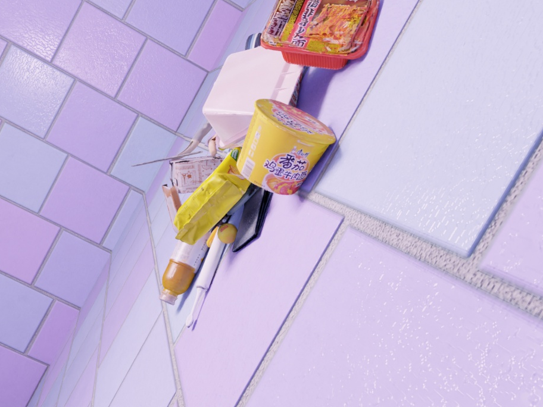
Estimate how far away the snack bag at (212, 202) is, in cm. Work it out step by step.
Edges: (240, 148), (177, 239)
Actual size ~ 21.8 cm
Size in pixels = sqrt((240 - 177)**2 + (239 - 148)**2) = 111 px
Focal length ~ 550 px
Depth = focal length * actual size / size in pixels = 550 * 21.8 / 111 = 108.0 cm
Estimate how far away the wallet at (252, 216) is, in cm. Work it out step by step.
Edges: (258, 188), (239, 250)
Actual size ~ 12.1 cm
Size in pixels = sqrt((258 - 239)**2 + (250 - 188)**2) = 65 px
Depth = focal length * actual size / size in pixels = 550 * 12.1 / 65 = 102.4 cm
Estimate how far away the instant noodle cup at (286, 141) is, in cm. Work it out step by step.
Edges: (254, 104), (336, 139)
Actual size ~ 14.2 cm
Size in pixels = sqrt((336 - 254)**2 + (139 - 104)**2) = 89 px
Depth = focal length * actual size / size in pixels = 550 * 14.2 / 89 = 87.8 cm
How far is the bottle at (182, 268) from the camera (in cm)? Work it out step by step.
Edges: (206, 233), (173, 304)
Actual size ~ 17.6 cm
Size in pixels = sqrt((206 - 173)**2 + (304 - 233)**2) = 78 px
Depth = focal length * actual size / size in pixels = 550 * 17.6 / 78 = 124.1 cm
